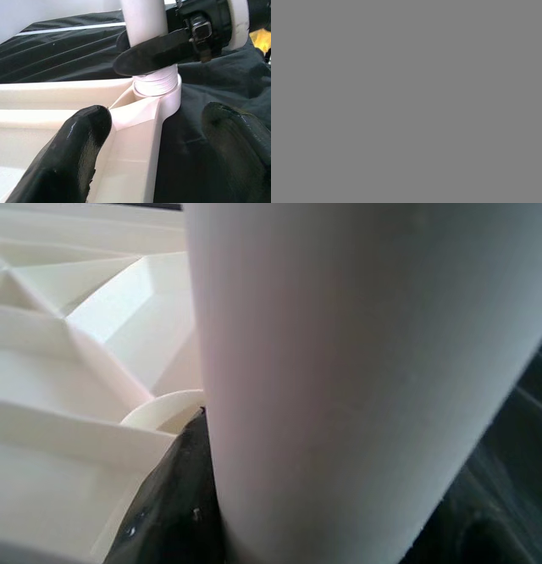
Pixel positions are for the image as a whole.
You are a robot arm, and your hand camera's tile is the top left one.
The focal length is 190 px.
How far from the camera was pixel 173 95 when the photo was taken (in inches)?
9.08

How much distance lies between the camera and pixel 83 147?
6.6cm

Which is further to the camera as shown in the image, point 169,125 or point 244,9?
point 169,125

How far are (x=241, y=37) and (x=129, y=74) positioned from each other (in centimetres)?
9.7

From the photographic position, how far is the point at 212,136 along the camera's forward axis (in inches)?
3.53

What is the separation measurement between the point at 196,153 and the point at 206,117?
133 mm

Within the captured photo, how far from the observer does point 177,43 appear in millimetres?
146

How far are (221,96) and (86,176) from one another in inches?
10.57

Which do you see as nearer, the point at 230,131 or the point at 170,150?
the point at 230,131

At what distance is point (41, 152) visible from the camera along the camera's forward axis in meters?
0.063

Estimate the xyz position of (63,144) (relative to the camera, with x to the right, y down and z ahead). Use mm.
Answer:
(-24, 15, 63)

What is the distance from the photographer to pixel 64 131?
69 millimetres

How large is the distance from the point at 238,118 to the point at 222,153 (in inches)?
0.75

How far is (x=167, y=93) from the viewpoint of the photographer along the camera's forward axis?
0.734 feet

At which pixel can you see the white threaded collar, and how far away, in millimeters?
(156,83), 209 millimeters

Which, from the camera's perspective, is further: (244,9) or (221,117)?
(244,9)

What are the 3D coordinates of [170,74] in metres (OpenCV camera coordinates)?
(0.040, -0.030, 0.211)

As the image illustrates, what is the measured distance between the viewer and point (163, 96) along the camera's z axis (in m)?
0.223
